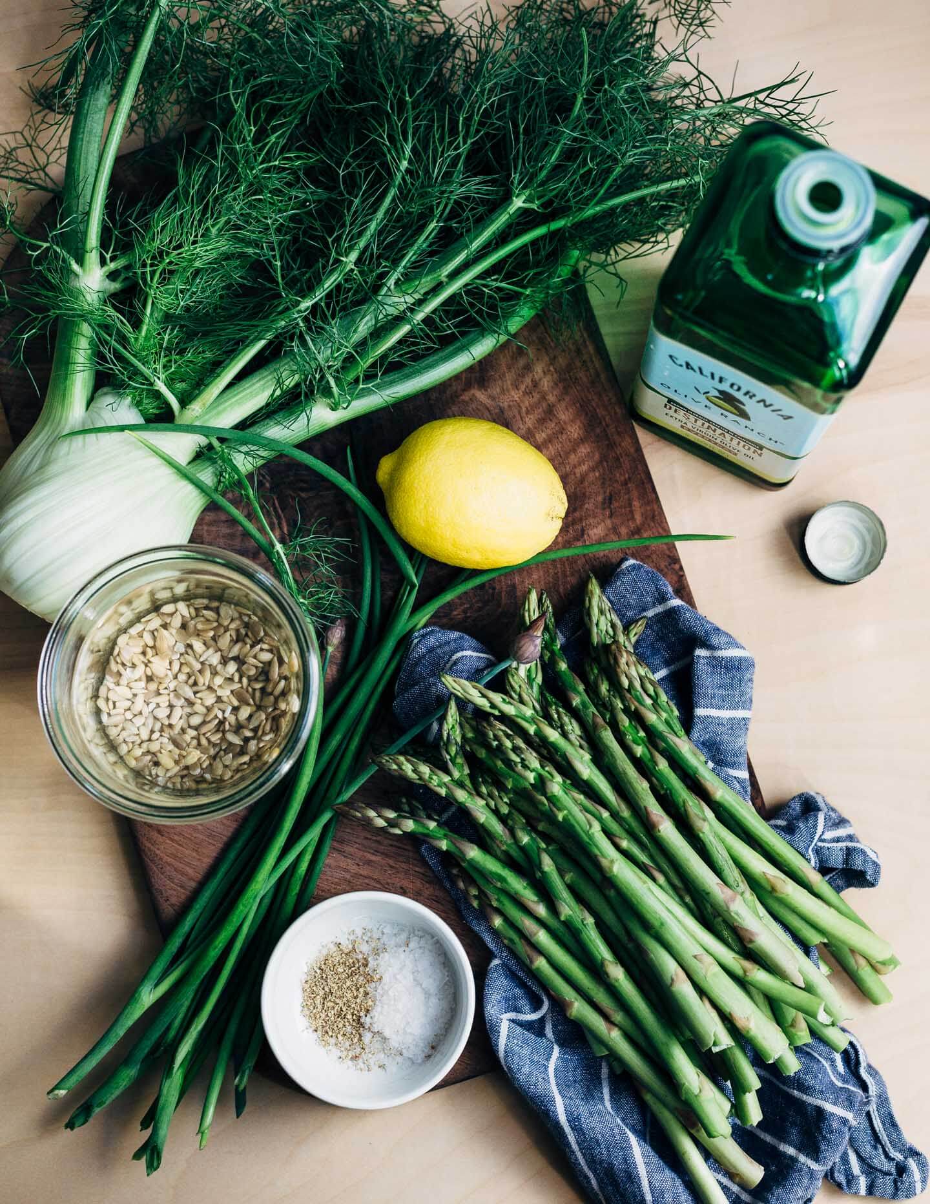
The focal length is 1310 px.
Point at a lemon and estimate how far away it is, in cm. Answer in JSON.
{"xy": [472, 493], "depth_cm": 54.3}
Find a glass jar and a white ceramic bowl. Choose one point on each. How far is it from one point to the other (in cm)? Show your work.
Glass jar: pixel (96, 646), depth ≈ 56.0 cm
White ceramic bowl: pixel (298, 1028), depth ≈ 56.7 cm
Gap across the image ≈ 18.6 cm
Depth gap = 56.7 - 56.0 = 0.7 cm
Total distance = sqrt(gap across the image^2 + depth gap^2) = sqrt(18.6^2 + 0.7^2) = 18.6 cm
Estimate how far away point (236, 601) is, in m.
0.571
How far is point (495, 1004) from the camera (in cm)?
56.9
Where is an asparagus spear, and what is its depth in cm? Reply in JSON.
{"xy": [669, 832], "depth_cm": 54.4}
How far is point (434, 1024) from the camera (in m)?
0.565
